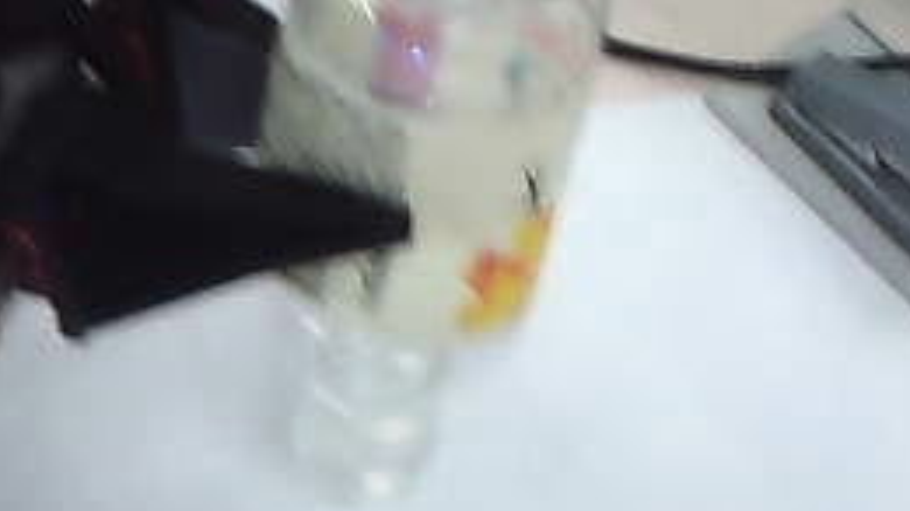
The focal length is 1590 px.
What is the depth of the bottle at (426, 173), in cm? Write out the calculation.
True size ~ 7.1 cm
Edge pixels: (259, 146), (563, 196)
Size in pixels = sqrt((563 - 259)**2 + (196 - 146)**2) = 308 px
Depth = focal length * true size / size in pixels = 1590 * 7.1 / 308 = 36.7 cm
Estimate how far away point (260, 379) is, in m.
0.540
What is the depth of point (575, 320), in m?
0.577
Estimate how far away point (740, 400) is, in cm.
57.1
